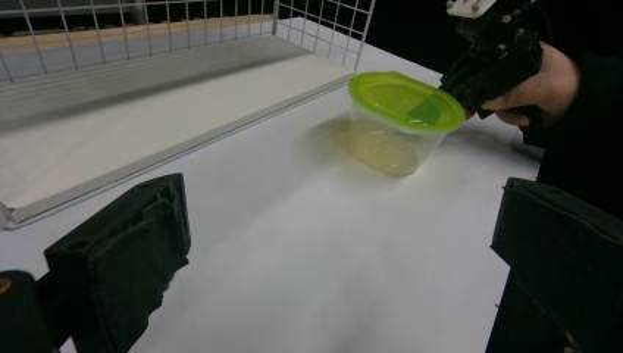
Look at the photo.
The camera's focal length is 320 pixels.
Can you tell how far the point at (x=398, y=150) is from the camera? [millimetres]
275
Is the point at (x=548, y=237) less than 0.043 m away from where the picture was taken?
nope
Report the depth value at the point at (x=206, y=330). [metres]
0.160
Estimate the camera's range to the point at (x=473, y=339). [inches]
7.2
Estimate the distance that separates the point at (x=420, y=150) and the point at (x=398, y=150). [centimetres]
1.9
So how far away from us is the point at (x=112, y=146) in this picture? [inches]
9.2
